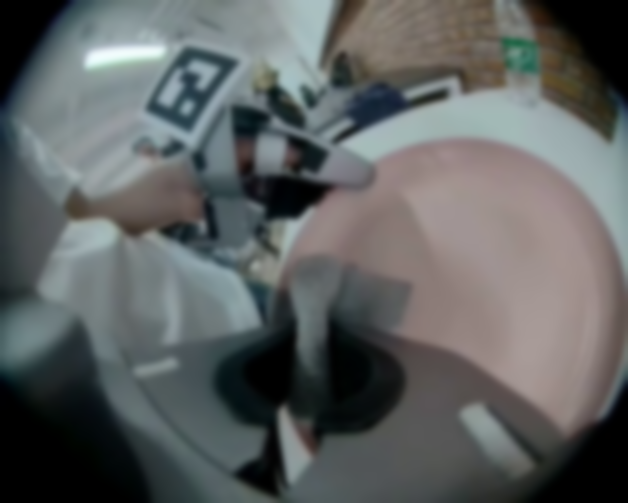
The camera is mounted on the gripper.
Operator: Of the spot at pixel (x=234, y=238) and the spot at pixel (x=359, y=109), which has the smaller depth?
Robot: spot at pixel (x=234, y=238)
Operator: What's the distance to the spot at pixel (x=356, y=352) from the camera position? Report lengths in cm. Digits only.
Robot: 6.1
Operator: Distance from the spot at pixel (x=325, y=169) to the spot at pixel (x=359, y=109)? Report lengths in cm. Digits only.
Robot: 60.0
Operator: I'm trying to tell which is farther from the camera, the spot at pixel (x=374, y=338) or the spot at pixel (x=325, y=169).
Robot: spot at pixel (x=325, y=169)
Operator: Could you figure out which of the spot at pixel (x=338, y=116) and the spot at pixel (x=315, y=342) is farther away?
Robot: spot at pixel (x=338, y=116)
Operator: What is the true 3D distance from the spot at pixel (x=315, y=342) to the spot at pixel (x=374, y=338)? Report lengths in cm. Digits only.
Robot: 3.3
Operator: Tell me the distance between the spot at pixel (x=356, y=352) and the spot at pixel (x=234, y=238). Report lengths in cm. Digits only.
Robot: 12.8
